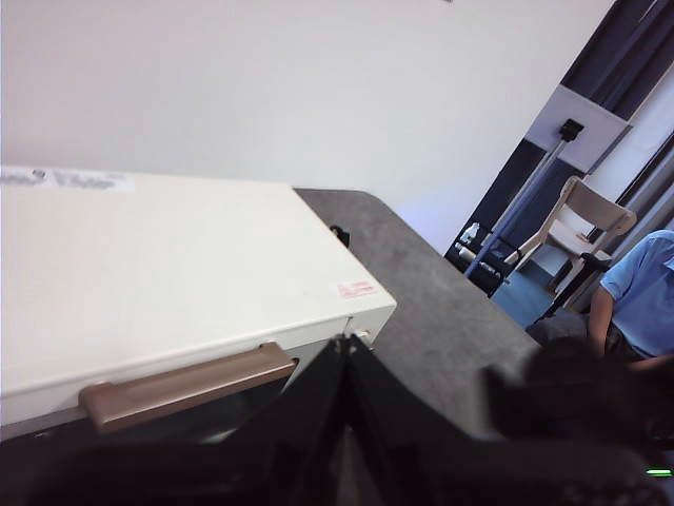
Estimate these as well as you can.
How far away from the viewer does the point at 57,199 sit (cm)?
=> 35.1 centimetres.
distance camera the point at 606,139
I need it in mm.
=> 1662 millimetres.
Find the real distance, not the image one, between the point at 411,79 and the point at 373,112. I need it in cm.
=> 11.0 centimetres.
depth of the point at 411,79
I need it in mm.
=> 1044 millimetres.
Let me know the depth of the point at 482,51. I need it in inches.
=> 44.7 inches.
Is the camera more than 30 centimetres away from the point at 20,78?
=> Yep.
